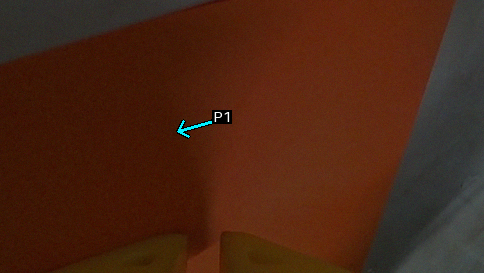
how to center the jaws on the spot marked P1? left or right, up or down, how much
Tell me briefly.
It needs 0.3 centimeters left and 2.9 centimeters up.

